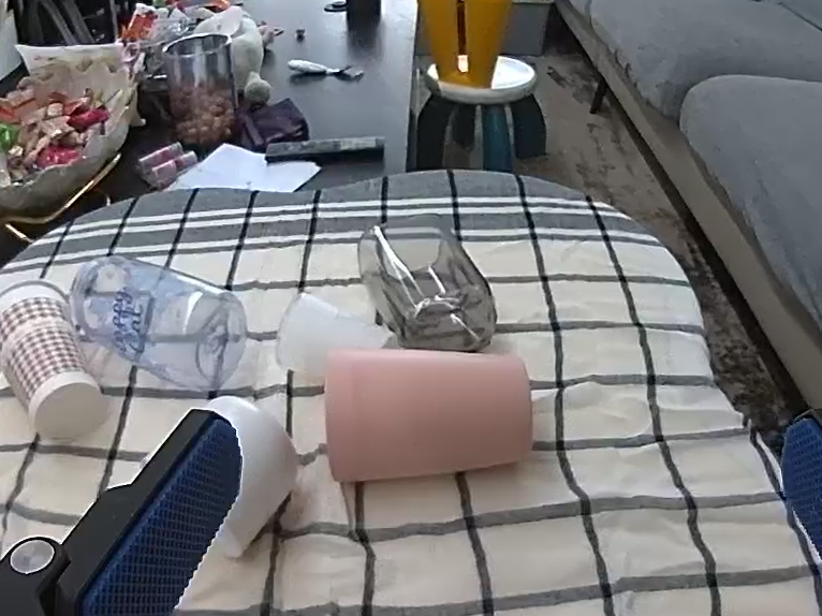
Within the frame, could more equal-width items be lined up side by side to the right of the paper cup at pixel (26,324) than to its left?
yes
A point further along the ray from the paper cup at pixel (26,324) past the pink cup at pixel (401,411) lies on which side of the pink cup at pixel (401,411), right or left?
right
